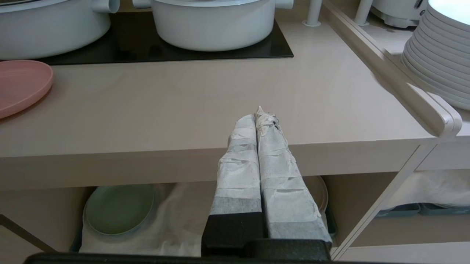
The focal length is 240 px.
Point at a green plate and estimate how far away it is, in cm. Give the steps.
Pixel: (119, 209)
Endpoints: (85, 211), (151, 208)
Apparent size = sqrt((151 - 85)^2 + (211 - 208)^2) = 66 px
Real size ≈ 18.4 cm
Distance from the camera = focal length * real size / apparent size = 240 * 18.4 / 66 = 66.9 cm
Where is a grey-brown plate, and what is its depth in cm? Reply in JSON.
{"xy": [320, 191], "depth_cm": 70.4}
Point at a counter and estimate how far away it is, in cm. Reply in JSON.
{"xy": [183, 103], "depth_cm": 40.8}
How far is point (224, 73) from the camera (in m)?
0.476
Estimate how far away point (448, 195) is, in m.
0.647
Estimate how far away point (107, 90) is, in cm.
44.2
